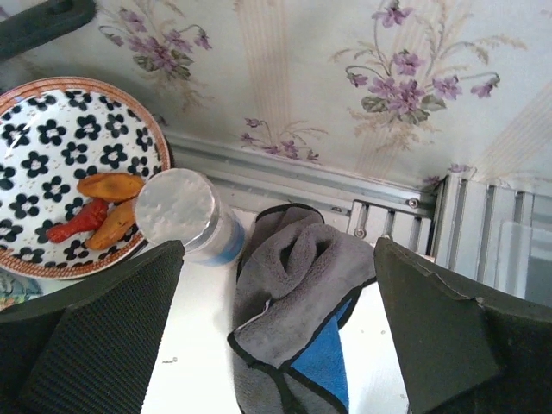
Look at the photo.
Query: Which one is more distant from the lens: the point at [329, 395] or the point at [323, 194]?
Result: The point at [323, 194].
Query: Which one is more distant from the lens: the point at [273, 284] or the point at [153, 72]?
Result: The point at [153, 72].
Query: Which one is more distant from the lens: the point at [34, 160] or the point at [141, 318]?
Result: The point at [34, 160].
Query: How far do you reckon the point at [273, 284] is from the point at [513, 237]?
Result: Approx. 257 millimeters.
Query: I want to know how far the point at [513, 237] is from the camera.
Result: Approx. 346 millimeters.
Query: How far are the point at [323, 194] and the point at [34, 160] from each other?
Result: Approx. 319 millimeters.
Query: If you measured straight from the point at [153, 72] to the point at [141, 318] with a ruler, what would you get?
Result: Approx. 309 millimeters.
